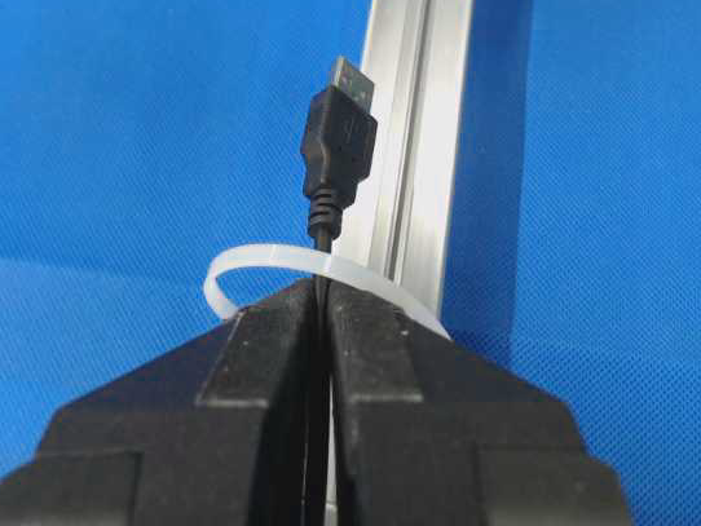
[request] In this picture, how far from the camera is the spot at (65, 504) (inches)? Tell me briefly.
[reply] The estimated depth of the spot at (65, 504) from the camera is 2.6 in.
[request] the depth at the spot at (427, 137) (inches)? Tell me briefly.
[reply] The camera is separated from the spot at (427, 137) by 9.1 in.
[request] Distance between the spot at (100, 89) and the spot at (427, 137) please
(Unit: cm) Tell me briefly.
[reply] Taking depth into account, the spot at (100, 89) and the spot at (427, 137) are 11.1 cm apart.
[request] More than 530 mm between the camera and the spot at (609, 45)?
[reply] Nope
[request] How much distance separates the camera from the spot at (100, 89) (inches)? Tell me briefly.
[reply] The spot at (100, 89) has a depth from the camera of 10.6 in.
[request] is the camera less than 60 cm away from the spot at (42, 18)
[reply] Yep
